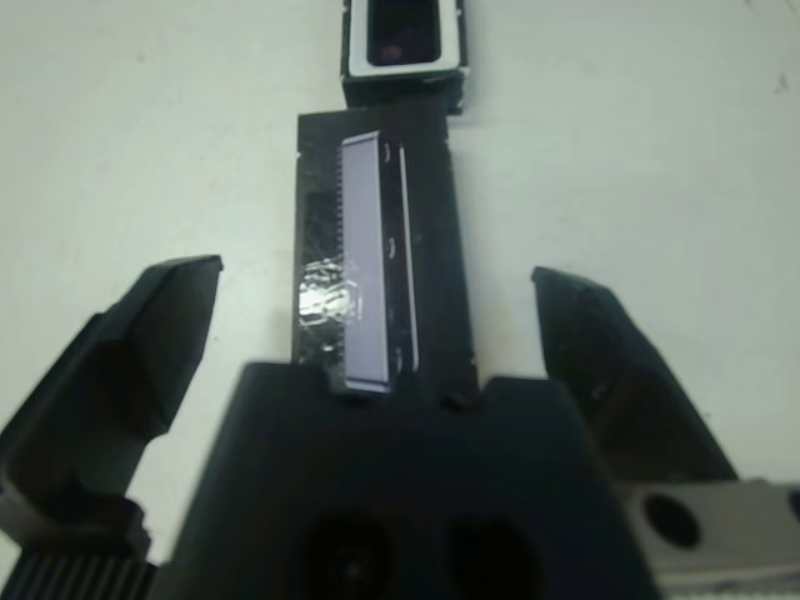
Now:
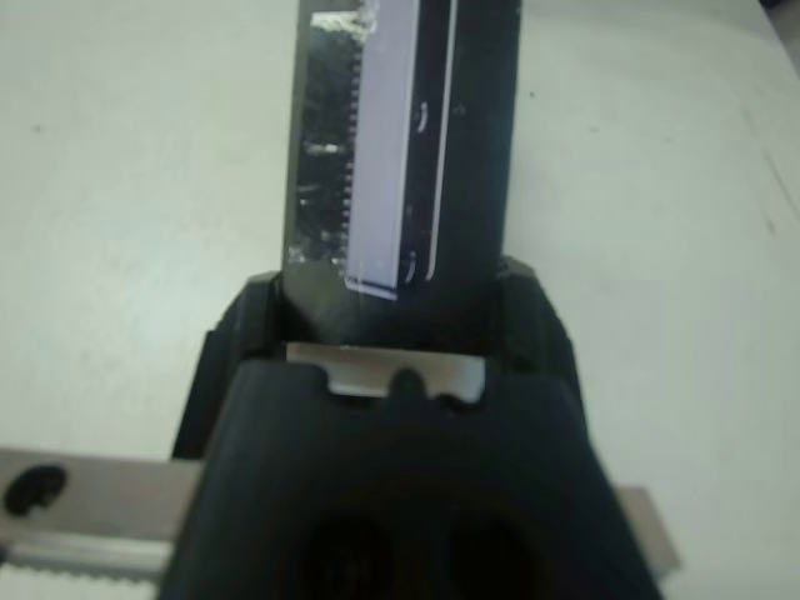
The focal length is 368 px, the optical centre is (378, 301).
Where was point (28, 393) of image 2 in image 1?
[181, 216]
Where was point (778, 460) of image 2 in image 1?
[759, 174]
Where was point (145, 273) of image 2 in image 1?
[236, 134]
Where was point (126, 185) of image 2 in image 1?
[210, 81]
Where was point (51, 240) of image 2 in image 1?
[171, 126]
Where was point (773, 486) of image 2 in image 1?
[754, 194]
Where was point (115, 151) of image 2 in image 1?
[196, 61]
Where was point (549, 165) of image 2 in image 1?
out of view
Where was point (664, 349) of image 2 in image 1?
[647, 108]
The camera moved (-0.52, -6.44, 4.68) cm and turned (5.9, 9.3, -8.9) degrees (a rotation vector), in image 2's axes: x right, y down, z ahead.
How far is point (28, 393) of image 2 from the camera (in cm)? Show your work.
Same point in image 1: (181, 216)
Lens distortion: small
Corrected for the turn = (181, 216) rotated by (-5.9, -9.3, 8.9) degrees = (117, 212)
Parallax in y = 212 - 393 = -181 px
Pixels from centre = 212 - 301 = -89 px
Depth = (focal length * move down - pixels from centre * move ahead) / parallax = (368 * (-6.44) - (-89) * 4.68) / (-181) = (-2369.92 - (-416.52)) / (-181) = -1953.4 / (-181) = 10.8 cm
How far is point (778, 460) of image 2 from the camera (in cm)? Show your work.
Same point in image 1: (759, 174)
Lens distortion: too large to triangulate
Depth by eye: about 11.6 cm
